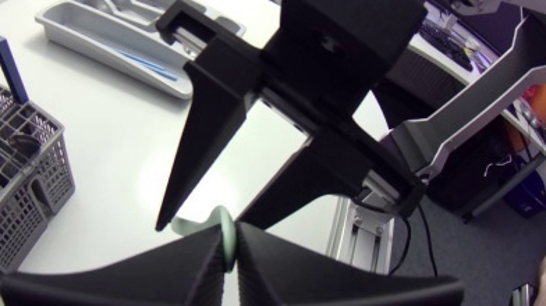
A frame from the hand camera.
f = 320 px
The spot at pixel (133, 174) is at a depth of 0.391 m.
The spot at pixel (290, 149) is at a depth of 0.522 m.
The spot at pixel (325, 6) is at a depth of 0.088 m.
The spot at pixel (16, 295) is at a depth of 0.033 m.
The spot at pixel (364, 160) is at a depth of 0.144 m.
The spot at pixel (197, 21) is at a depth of 0.147 m.
